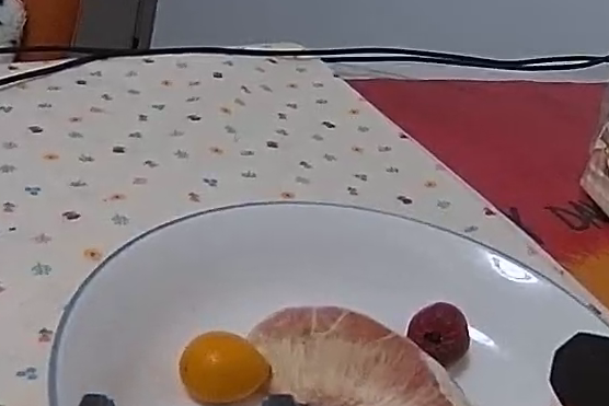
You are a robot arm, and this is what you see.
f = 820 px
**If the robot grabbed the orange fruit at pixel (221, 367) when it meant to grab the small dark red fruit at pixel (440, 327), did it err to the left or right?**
Left

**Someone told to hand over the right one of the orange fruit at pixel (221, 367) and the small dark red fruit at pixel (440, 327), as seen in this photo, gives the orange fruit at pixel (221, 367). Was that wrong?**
Yes

